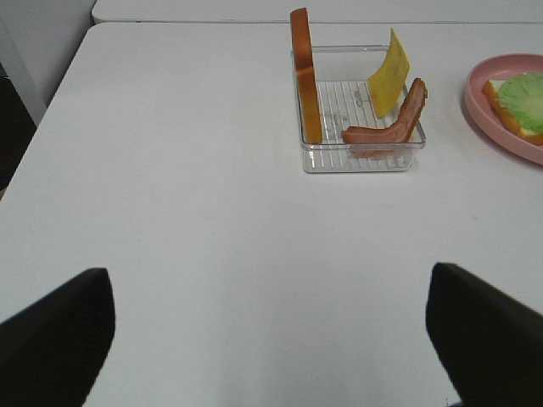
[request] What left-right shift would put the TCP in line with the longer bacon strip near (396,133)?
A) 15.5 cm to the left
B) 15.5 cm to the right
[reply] B
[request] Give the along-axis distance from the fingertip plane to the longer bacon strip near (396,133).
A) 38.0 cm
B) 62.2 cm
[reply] A
